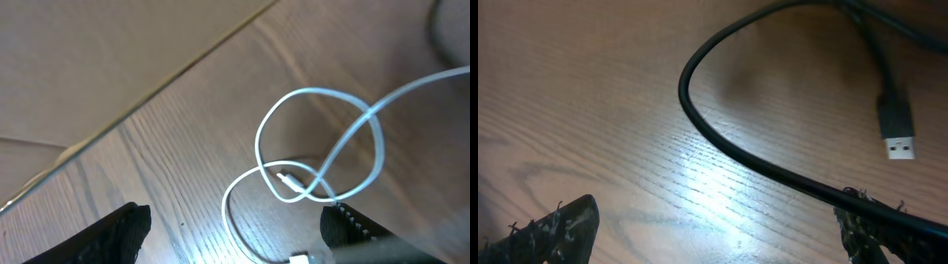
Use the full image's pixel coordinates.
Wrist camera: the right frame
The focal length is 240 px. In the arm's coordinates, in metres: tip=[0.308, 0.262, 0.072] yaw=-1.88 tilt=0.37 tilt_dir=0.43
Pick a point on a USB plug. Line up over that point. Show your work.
USB plug: pixel (899, 132)
Where the gripper would land: (740, 161)
Error right in the picture ~ 0.096 m
Error up in the picture ~ 0.026 m
Picture right, in the arm's axes = (cos(yaw), sin(yaw)) = (cos(-1.88), sin(-1.88)) = (-0.304, -0.953)
Picture up, in the arm's axes = (-sin(yaw), cos(yaw)) = (0.953, -0.304)
Move = error right * picture right + error up * picture up = 0.096 * (-0.304, -0.953) + 0.026 * (0.953, -0.304) = (-0.004, -0.099) m
Goal = tip + move = (0.308, 0.262) + (-0.004, -0.099) = (0.304, 0.163) m
Length of the move = sqrt((-0.004)**2 + (-0.099)**2) = 0.099 m
Lined up already (within 0.02 m)? 0.099 >= 0.02, so no
